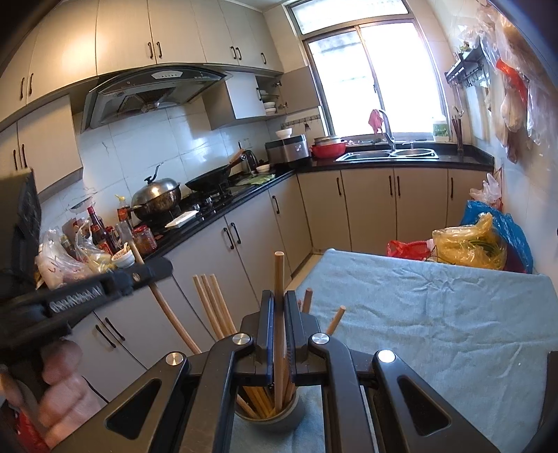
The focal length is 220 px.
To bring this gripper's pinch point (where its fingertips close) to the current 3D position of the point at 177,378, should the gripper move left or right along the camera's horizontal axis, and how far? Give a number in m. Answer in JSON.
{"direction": "left", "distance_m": 0.035}

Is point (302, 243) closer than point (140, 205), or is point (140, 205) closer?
point (140, 205)

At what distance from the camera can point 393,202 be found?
1254mm

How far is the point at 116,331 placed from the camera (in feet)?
2.084

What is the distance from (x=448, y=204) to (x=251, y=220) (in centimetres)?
125.7

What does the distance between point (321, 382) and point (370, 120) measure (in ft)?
5.572

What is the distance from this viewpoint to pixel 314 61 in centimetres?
149.1

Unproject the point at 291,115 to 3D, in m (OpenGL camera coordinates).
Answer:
(0.163, 1.247, -1.860)

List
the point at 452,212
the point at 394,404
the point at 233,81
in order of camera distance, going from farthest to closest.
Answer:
the point at 233,81 > the point at 452,212 > the point at 394,404

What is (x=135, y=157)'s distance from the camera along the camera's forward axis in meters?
1.088

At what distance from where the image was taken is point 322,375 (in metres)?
0.066

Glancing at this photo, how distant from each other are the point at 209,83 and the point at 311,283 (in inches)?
52.51

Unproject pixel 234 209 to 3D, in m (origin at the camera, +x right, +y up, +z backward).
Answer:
(-0.219, 0.166, -1.131)

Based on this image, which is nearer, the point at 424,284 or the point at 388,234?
the point at 424,284

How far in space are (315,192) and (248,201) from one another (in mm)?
599

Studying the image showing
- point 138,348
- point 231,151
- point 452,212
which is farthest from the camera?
point 231,151

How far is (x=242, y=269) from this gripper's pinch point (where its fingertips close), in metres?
1.119

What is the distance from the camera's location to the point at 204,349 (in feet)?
3.365

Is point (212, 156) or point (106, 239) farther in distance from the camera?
point (212, 156)

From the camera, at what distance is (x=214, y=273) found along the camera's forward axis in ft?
3.478

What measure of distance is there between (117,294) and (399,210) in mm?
1505

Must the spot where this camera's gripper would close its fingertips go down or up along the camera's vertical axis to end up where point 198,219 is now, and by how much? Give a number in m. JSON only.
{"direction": "up", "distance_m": 0.139}

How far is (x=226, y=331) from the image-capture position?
0.722 ft

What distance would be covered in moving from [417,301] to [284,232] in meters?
1.205

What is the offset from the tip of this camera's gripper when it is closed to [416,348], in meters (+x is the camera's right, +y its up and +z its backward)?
(0.232, -0.142, -0.134)

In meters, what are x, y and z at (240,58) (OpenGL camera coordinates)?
(-0.266, 1.390, -1.176)

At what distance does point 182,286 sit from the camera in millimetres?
909
